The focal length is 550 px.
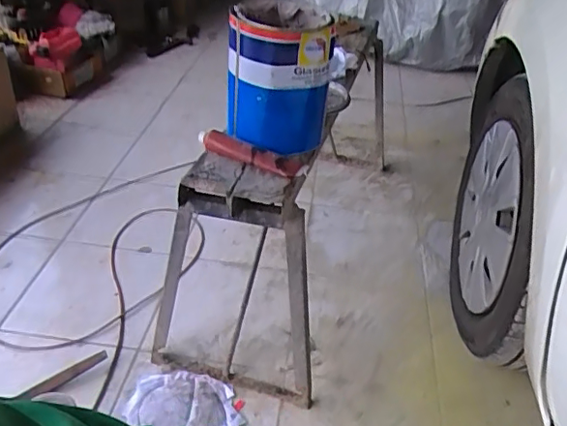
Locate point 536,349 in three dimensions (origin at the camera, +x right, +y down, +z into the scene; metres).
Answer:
(0.352, 0.190, 0.767)

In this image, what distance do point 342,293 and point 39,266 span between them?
2.546ft

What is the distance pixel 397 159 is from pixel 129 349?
1.206m

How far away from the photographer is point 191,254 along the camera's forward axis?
147.9cm

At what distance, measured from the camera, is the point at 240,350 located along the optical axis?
1.171 metres

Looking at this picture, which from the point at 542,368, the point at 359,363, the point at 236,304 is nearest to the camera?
the point at 542,368

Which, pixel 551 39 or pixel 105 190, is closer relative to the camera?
pixel 551 39

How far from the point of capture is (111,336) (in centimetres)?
119.4

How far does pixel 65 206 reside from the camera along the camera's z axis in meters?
1.698

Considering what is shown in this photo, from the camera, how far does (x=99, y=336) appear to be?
3.874 feet

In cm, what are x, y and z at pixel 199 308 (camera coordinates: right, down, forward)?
(-20.1, 22.9, 132.6)

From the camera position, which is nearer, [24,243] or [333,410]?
[333,410]

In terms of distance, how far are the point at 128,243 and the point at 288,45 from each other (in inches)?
34.85

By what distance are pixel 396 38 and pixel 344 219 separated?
1368 millimetres

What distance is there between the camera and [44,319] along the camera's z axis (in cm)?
124.1

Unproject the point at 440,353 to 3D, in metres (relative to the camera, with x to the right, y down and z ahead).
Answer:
(0.333, 0.298, 1.168)

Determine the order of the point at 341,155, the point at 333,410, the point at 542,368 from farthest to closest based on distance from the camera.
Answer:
the point at 341,155 → the point at 333,410 → the point at 542,368

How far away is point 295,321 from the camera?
0.958 meters

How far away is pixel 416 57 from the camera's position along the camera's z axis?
2.702 metres

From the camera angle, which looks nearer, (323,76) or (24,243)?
(323,76)

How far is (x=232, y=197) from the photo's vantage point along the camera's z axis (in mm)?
828

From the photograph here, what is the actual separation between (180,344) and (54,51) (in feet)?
5.408

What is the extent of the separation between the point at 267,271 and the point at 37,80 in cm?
170.6
